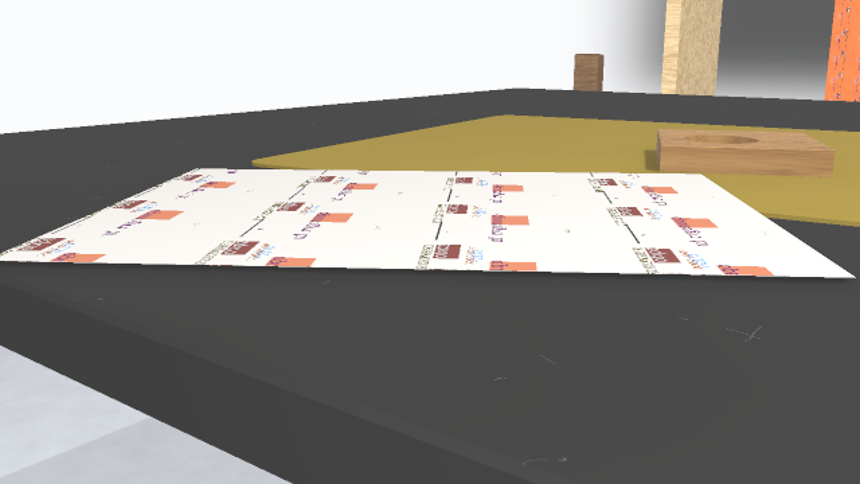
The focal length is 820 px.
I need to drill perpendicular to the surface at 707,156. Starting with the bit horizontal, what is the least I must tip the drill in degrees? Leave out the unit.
0
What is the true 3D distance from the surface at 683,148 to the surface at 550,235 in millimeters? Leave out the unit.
187
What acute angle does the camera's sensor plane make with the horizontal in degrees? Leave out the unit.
76
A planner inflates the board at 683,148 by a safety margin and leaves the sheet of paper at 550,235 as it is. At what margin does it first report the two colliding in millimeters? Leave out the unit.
5
